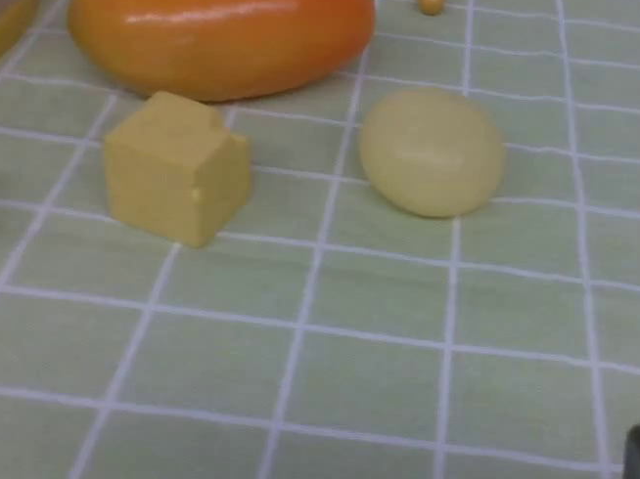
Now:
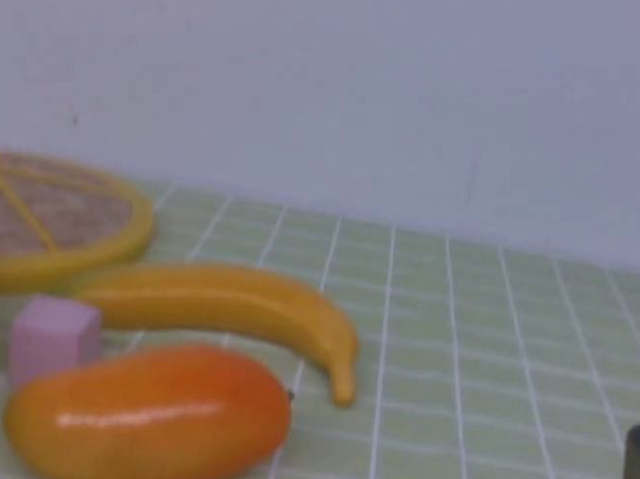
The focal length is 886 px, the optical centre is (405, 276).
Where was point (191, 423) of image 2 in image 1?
[265, 16]
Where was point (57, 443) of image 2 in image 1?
[126, 41]
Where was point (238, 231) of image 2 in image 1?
out of view
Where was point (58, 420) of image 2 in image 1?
[124, 19]
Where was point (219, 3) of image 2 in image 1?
out of view
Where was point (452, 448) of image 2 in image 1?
[553, 50]
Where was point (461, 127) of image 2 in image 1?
out of view
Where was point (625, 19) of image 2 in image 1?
out of view
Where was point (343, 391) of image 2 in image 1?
out of view
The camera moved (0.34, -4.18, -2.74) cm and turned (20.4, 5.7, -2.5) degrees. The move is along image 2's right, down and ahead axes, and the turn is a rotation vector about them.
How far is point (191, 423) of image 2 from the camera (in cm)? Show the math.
In image 1: (265, 16)
Lens distortion: small
Without the rotation = (265, 16) rotated by (-20.4, -5.7, 2.5) degrees = (184, 329)
Disparity in y = 329 − 423 = -94 px
Pixels from centre = 329 − 276 = 53 px
Depth = (focal length × move down − pixels from centre × move ahead) ÷ disparity = (886 × (-4.18) − 53 × (-2.74)) ÷ (-94) = (-3703.48 − (-145.22)) ÷ (-94) = -3558.26 ÷ (-94) = 37.9 cm
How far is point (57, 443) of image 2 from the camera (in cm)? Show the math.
In image 1: (126, 41)
Lens distortion: small
Without the rotation = (126, 41) rotated by (-20.4, -5.7, 2.5) degrees = (40, 346)
Disparity in y = 346 − 443 = -97 px
Pixels from centre = 346 − 276 = 70 px
Depth = (focal length × move down − pixels from centre × move ahead) ÷ disparity = (886 × (-4.18) − 70 × (-2.74)) ÷ (-97) = (-3703.48 − (-191.8)) ÷ (-97) = -3511.68 ÷ (-97) = 36.2 cm
